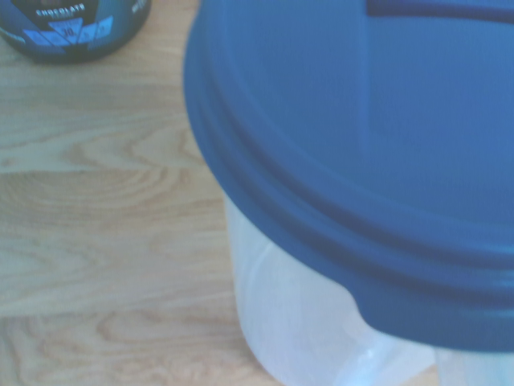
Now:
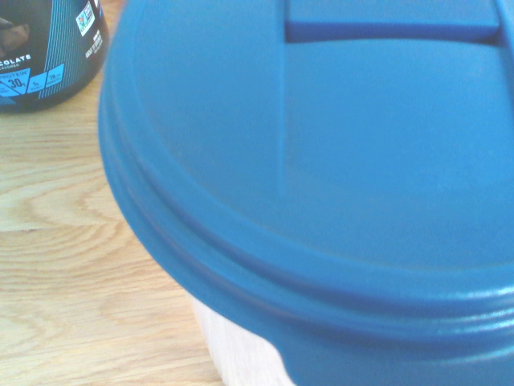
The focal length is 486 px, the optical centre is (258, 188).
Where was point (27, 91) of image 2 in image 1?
[78, 41]
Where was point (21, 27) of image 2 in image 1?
out of view
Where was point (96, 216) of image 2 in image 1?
[142, 162]
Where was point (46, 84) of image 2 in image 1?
[96, 36]
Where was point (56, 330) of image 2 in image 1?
[108, 262]
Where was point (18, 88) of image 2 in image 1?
[69, 38]
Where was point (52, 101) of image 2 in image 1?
[99, 53]
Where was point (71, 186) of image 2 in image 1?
[118, 134]
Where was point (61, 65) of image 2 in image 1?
[110, 17]
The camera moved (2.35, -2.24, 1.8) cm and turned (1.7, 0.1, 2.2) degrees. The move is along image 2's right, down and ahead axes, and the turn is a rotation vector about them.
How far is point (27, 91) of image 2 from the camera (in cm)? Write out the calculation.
Match in image 1: (78, 41)
Lens distortion: small
Without the rotation = (78, 41) rotated by (-1.7, -0.1, -2.2) degrees = (73, 63)
Disparity in x = 73 − 27 = 46 px
Pixels from centre = 73 − 258 = -185 px
Depth = (focal length × move right − pixels from centre × move ahead) ÷ disparity = (486 × 2.35 − (-185) × 1.8) ÷ 46 = (1142.1 − (-333)) ÷ 46 = 1475.1 ÷ 46 = 32.1 cm
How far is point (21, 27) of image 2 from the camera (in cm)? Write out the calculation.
Match in image 1: out of view, so can't triangulate
Depth ≈ 29.9 cm
